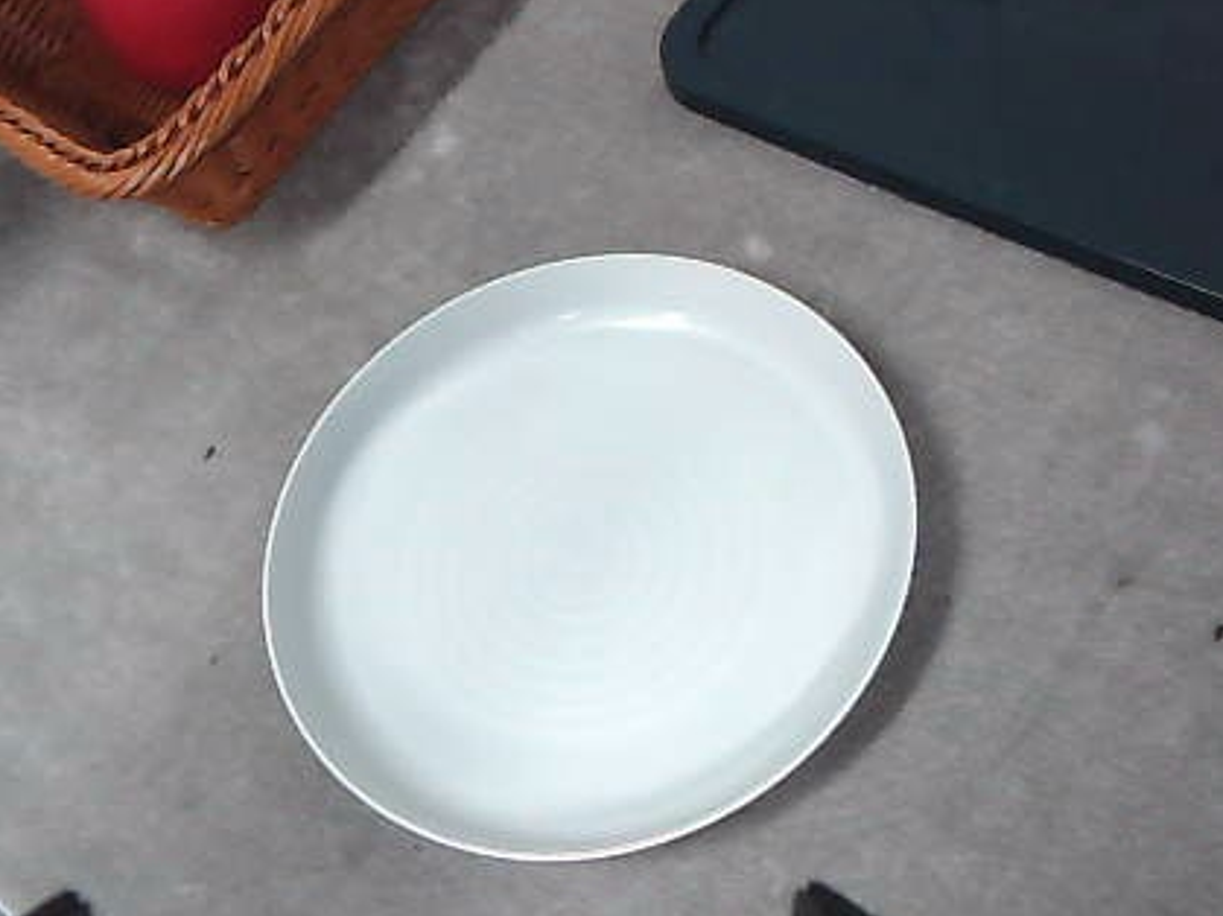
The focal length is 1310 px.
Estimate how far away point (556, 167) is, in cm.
44.3
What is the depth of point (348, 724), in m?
0.378
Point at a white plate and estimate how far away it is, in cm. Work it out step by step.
Location: (596, 529)
Edge pixels: (289, 708), (889, 407)
Size in the image = √((889 − 289)² + (708 − 407)²) = 671 px
Physical size ≈ 18.5 cm
Depth = focal length × physical size / size in the image = 1310 × 18.5 / 671 = 36.1 cm
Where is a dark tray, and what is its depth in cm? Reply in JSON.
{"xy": [1122, 91], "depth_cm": 37.8}
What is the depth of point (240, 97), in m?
0.419
